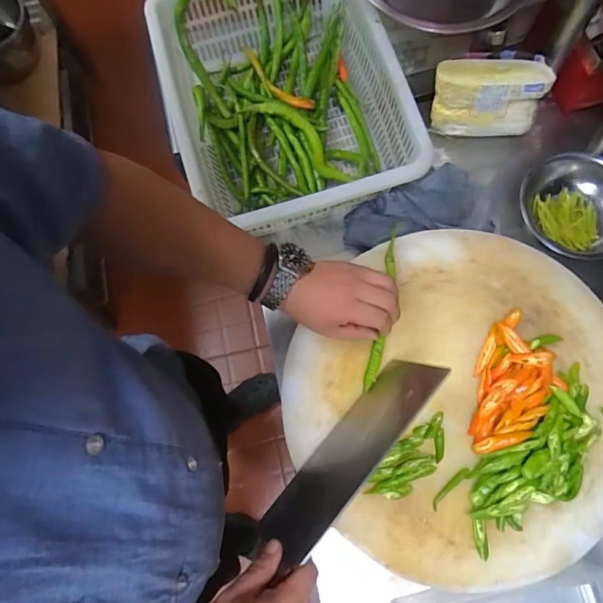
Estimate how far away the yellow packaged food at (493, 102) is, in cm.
63.5
